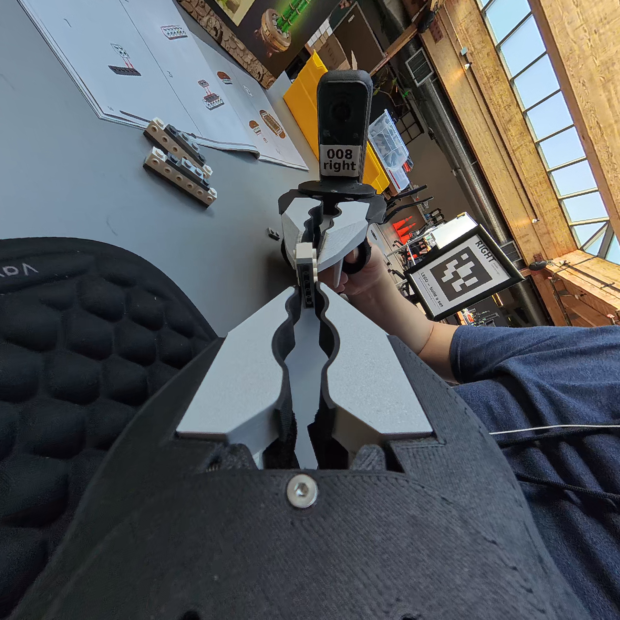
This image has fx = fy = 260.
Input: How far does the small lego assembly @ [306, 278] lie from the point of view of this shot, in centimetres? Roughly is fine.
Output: around 14 cm
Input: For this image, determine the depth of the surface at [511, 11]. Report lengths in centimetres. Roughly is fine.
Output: around 467 cm
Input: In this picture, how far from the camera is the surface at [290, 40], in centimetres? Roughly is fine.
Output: around 44 cm
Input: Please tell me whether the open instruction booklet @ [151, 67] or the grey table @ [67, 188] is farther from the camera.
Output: the open instruction booklet
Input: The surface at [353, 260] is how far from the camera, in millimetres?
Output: around 211 mm
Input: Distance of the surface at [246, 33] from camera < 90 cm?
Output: yes
